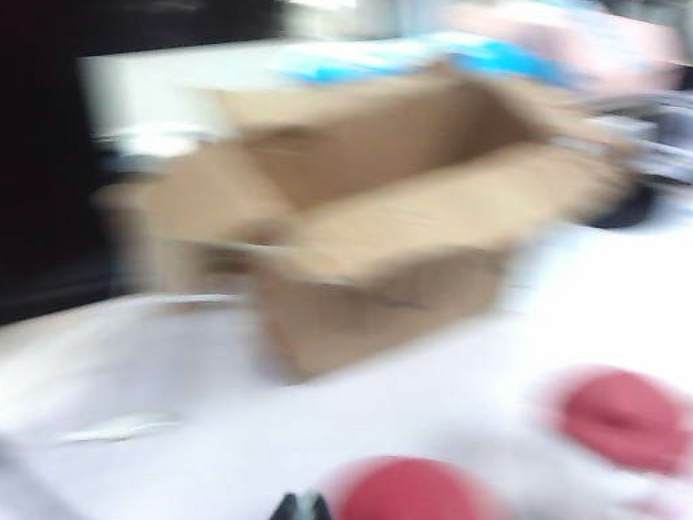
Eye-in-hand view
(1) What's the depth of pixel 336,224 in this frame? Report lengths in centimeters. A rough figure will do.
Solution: 30 centimeters or so.
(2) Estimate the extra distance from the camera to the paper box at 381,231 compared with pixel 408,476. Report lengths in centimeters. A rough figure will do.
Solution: About 8 centimeters.
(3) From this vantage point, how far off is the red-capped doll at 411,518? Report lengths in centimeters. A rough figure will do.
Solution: Roughly 20 centimeters from the viewpoint.
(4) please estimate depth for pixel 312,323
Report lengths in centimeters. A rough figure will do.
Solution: Maybe 36 centimeters.
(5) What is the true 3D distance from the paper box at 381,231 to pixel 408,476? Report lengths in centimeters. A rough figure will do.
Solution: Around 12 centimeters.
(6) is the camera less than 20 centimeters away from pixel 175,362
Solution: Nope
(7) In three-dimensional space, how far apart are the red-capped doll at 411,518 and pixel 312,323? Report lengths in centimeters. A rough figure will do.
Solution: It comes to 17 centimeters.
